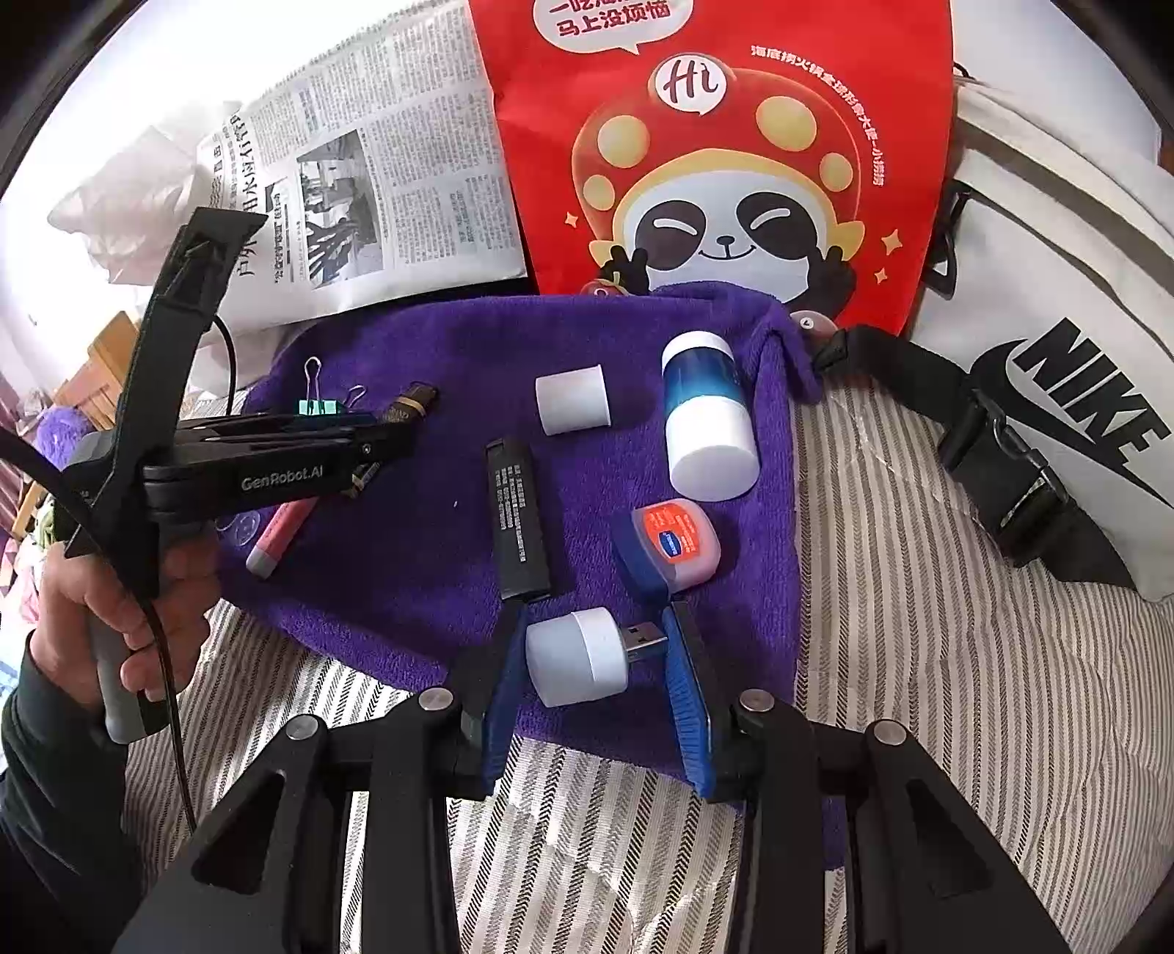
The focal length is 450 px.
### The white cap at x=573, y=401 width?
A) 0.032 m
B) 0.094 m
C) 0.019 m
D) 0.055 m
A)

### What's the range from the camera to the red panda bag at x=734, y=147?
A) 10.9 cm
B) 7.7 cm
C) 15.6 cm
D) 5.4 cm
C)

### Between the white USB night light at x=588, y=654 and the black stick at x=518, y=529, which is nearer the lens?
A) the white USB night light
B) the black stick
A)

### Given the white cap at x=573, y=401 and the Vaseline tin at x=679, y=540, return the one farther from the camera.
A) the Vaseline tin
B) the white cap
B)

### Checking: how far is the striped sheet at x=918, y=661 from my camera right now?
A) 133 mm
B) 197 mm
A)

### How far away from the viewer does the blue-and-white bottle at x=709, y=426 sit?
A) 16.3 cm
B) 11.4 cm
A)

